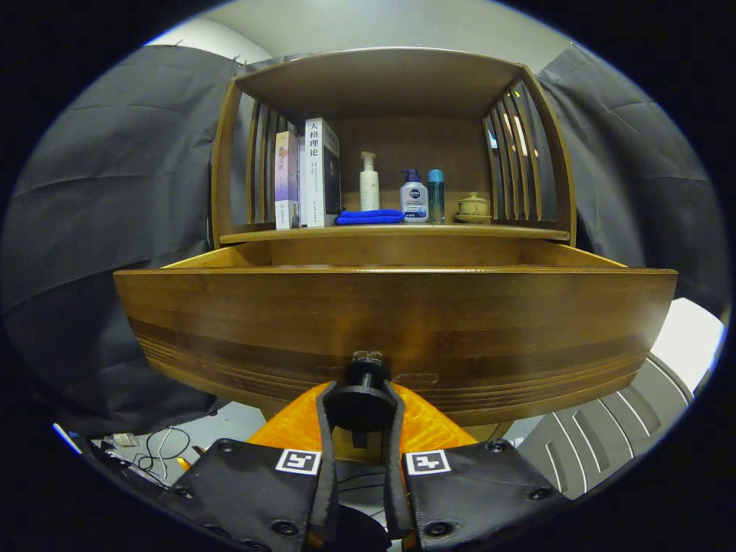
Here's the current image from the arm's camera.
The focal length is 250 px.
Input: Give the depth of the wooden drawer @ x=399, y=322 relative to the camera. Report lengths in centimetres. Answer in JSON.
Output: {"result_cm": 13.0}
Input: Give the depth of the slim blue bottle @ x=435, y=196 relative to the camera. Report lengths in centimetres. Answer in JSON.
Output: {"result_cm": 52.4}
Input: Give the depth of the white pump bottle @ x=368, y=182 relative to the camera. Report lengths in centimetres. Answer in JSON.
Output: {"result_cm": 53.7}
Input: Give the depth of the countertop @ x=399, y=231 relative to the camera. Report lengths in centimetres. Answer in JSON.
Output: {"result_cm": 32.0}
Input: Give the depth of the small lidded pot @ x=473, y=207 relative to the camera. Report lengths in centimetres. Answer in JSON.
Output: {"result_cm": 51.4}
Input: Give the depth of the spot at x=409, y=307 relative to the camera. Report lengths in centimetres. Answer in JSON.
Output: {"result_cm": 12.7}
